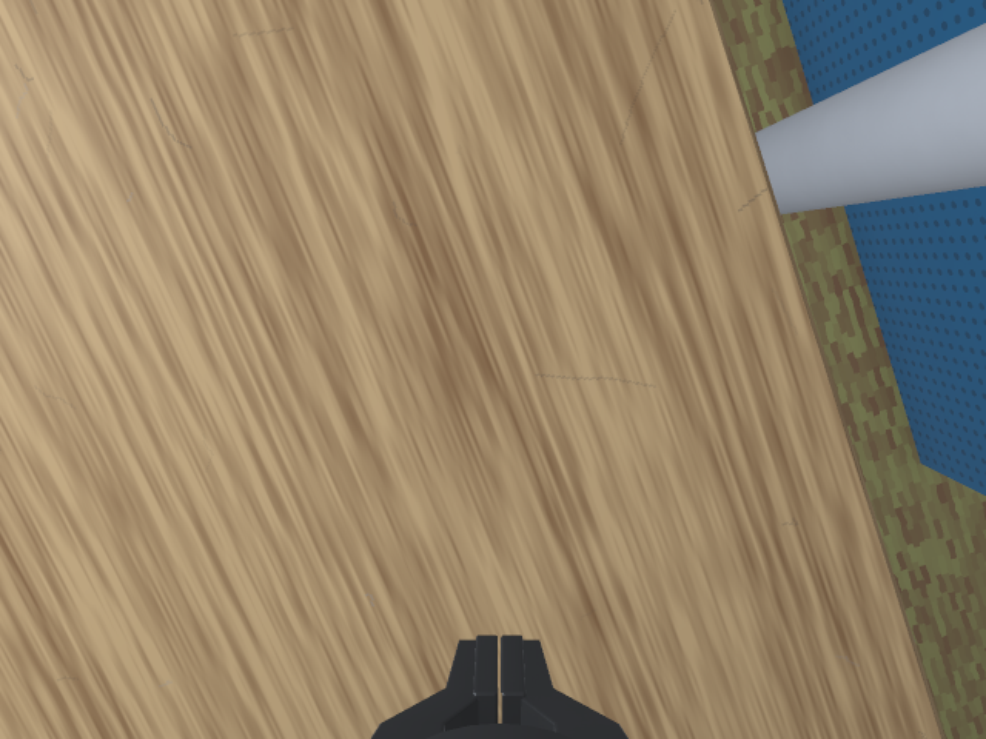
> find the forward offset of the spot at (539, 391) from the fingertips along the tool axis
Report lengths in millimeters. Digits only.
66
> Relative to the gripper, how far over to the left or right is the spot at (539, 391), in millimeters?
13 to the right
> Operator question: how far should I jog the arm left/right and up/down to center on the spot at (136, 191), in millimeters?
114 to the left; 122 up
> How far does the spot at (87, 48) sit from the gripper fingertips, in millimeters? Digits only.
218
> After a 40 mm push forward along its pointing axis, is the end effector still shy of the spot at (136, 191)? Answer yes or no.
yes
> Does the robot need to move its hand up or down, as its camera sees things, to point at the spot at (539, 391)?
up
